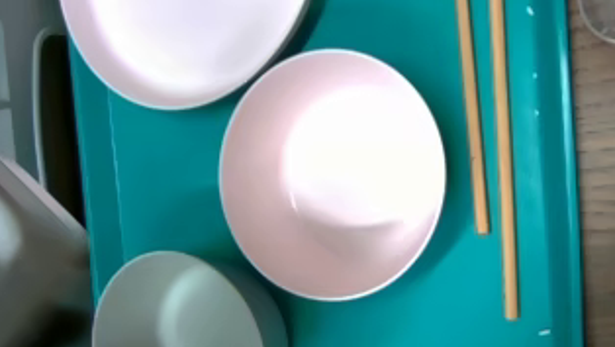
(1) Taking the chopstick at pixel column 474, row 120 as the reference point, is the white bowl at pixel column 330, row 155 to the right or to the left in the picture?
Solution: Left
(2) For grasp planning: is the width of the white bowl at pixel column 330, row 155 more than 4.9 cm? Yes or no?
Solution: Yes
